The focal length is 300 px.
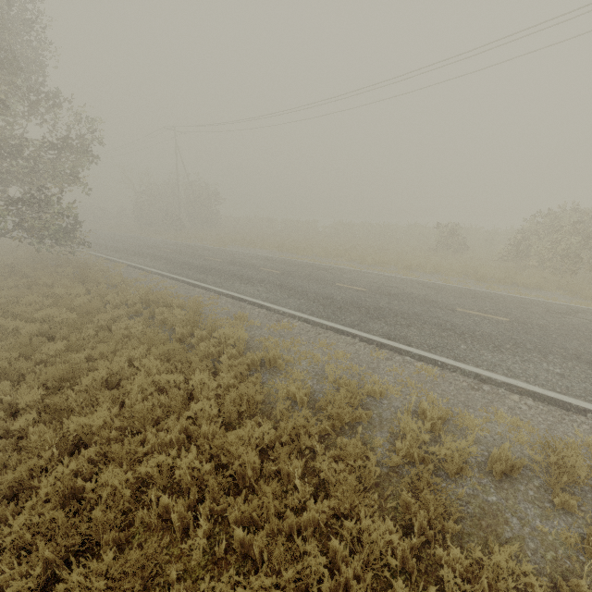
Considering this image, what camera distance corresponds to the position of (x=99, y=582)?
2955 millimetres

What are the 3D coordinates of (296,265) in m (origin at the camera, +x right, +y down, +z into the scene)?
(0.03, -1.82, 17.41)

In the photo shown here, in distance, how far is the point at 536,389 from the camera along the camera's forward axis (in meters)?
6.18

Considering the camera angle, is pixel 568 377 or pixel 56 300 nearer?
pixel 568 377

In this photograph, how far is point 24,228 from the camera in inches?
630

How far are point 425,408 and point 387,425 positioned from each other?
2.65 ft

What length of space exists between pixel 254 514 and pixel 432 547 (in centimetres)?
216

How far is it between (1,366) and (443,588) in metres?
9.23

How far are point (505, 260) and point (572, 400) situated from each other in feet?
48.3

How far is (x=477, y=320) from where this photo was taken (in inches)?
368

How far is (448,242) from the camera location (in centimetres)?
2106

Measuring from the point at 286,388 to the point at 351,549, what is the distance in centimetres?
297

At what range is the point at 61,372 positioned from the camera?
6516 mm

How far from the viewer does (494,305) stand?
10625mm

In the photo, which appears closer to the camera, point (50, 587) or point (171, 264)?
point (50, 587)

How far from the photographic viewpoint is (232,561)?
359cm

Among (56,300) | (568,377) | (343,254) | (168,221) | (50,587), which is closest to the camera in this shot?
(50,587)

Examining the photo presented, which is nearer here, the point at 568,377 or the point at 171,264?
the point at 568,377

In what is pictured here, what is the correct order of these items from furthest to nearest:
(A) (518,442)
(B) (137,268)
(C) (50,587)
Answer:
(B) (137,268)
(A) (518,442)
(C) (50,587)

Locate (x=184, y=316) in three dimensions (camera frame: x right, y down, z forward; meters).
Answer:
(-3.42, 0.64, 9.09)
